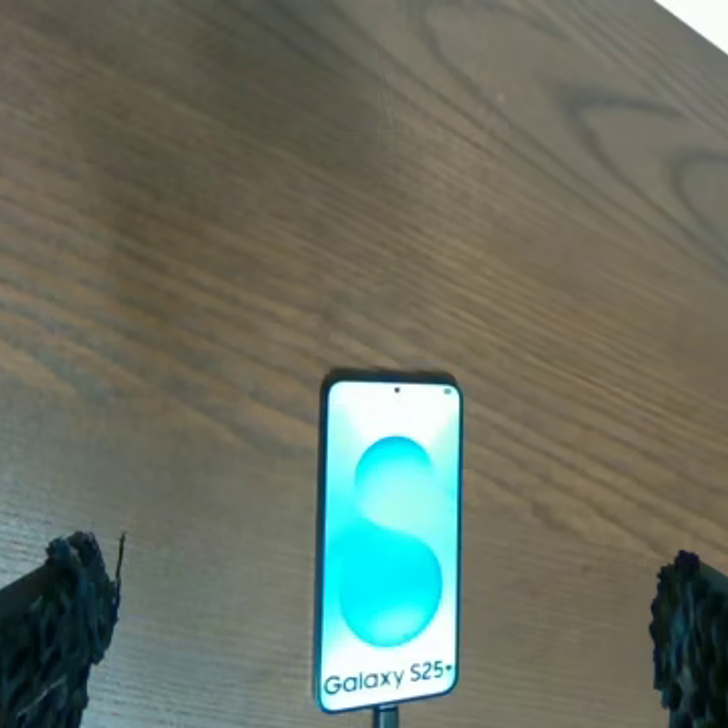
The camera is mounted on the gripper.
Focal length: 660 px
### Give the straight-line distance between the phone located at (389, 516) and the tool tip.
A: 22.8 cm
B: 43.0 cm
A

